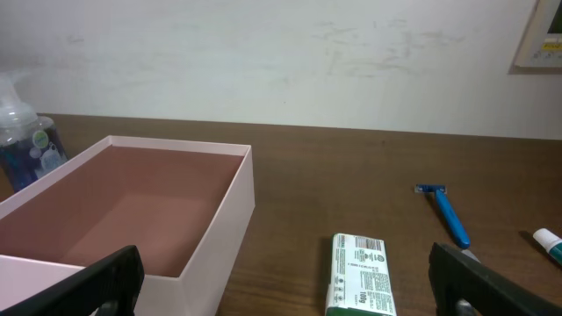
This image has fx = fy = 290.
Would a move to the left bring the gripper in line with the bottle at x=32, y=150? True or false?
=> True
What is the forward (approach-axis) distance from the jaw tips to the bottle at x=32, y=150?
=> Close to 0.268 m.
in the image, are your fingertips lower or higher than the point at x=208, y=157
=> The fingertips are lower in the image.
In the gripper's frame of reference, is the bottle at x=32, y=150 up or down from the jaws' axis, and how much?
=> The gripper should go 0.076 m down.
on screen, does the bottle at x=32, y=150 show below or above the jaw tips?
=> The bottle at x=32, y=150 appears above the jaw tips in the picture.
